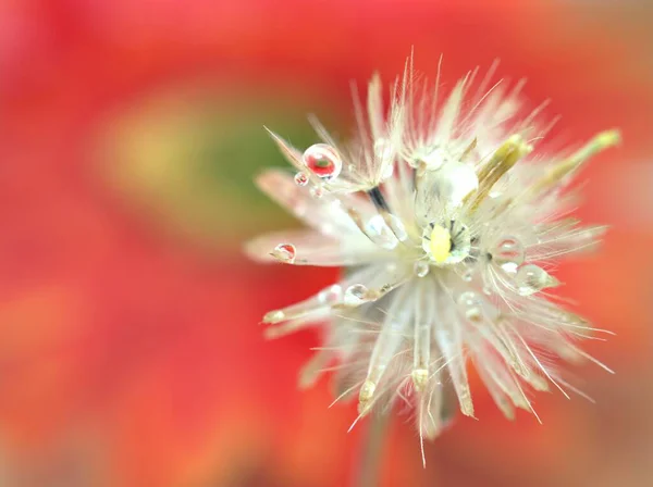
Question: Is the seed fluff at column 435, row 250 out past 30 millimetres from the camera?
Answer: yes

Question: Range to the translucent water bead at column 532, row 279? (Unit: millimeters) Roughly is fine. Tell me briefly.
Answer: 47 millimetres.

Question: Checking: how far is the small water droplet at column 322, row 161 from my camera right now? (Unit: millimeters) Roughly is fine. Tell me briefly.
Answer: It's about 48 millimetres away.

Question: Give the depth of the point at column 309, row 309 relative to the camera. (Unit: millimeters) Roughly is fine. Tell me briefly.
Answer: I'd say 51 millimetres.

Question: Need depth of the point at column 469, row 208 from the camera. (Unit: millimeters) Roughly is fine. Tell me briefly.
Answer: 48 millimetres, roughly.

